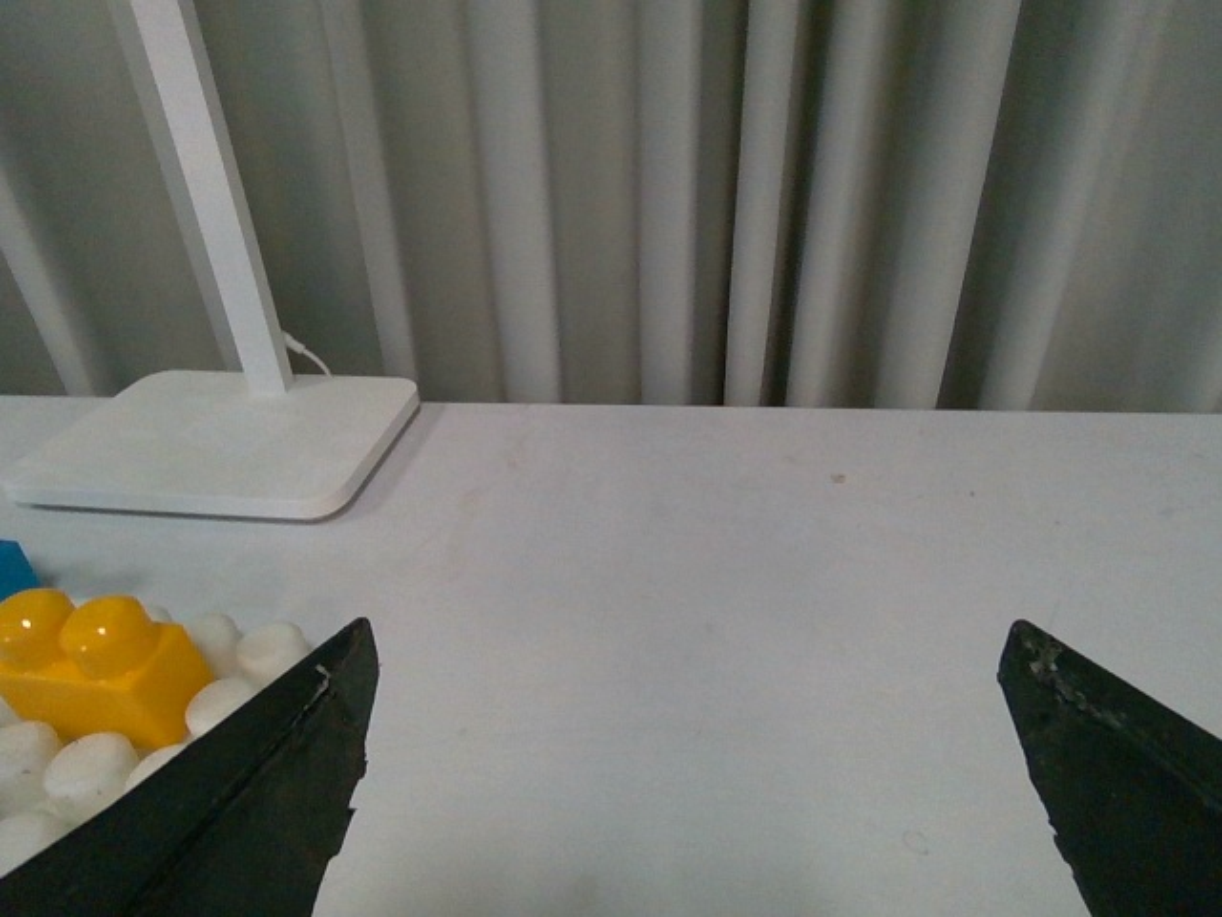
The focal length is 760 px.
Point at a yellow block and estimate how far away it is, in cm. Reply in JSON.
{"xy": [96, 667], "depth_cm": 24.1}
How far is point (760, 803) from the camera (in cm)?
26.4
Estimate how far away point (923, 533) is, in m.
0.398
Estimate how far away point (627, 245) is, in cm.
53.7
